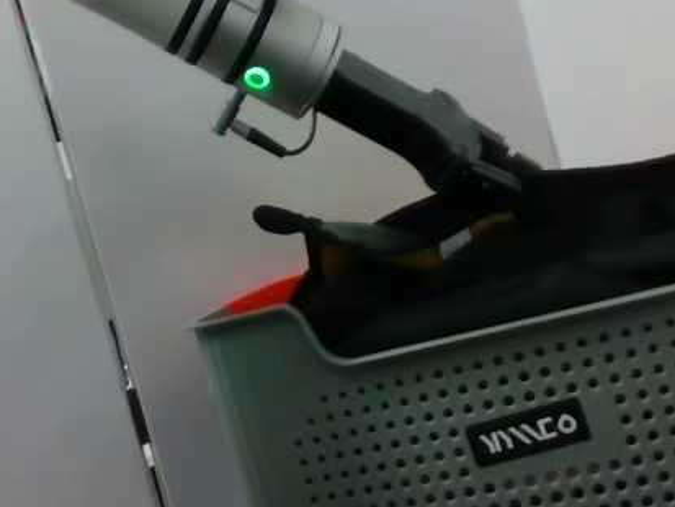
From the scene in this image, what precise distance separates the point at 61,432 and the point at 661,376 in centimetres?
41.5

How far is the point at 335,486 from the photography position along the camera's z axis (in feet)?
1.70

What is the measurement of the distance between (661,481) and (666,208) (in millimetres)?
143

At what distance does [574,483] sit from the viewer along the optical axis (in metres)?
0.50

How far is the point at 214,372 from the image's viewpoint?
53.1 centimetres

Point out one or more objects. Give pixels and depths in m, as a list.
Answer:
- towel [424,257]: 0.554 m

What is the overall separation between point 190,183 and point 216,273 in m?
0.07

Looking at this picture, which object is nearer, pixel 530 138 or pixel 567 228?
pixel 567 228

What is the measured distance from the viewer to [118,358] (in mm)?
710

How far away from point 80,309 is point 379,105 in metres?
0.29

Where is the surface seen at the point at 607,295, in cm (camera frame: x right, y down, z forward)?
(13.1, 2.0, 49.2)

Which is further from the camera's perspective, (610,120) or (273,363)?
(610,120)

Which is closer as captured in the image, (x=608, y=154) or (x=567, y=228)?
(x=567, y=228)

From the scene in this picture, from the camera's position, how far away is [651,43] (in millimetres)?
754

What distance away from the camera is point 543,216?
0.56 meters

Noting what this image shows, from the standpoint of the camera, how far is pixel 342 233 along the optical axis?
1.777ft

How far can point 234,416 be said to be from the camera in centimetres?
52.8

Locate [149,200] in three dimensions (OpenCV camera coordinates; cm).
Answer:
(-13.7, -3.9, 71.4)
